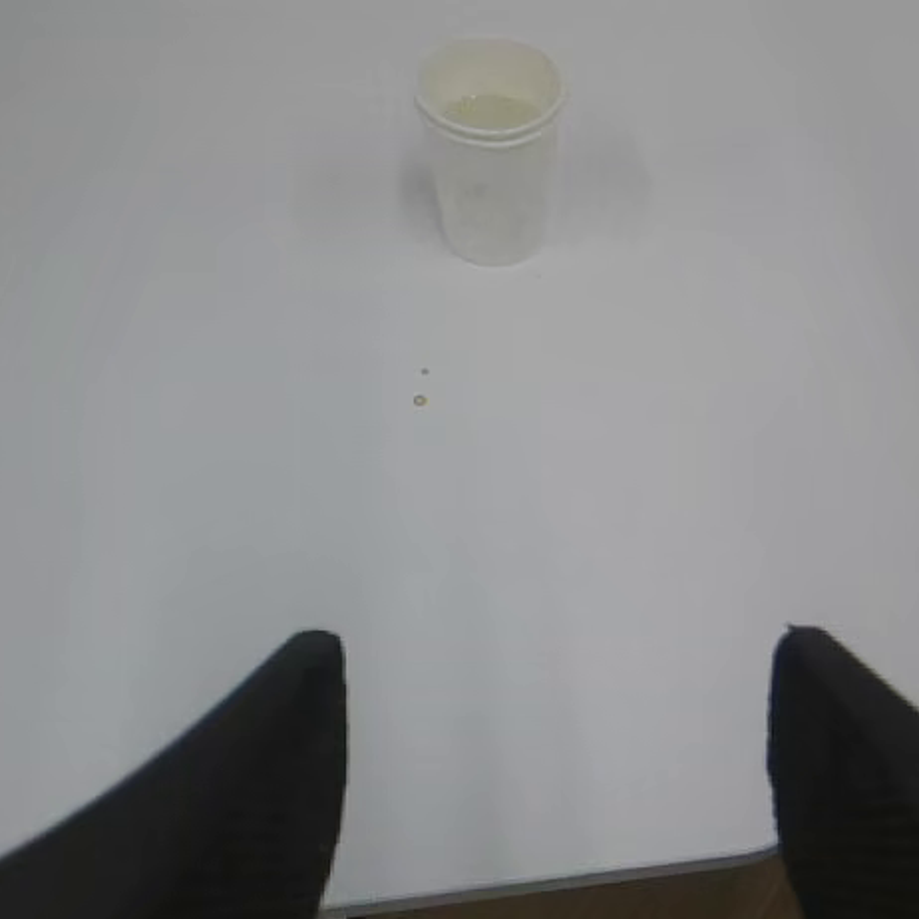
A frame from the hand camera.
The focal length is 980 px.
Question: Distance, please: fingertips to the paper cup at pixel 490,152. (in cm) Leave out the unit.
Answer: 35.2

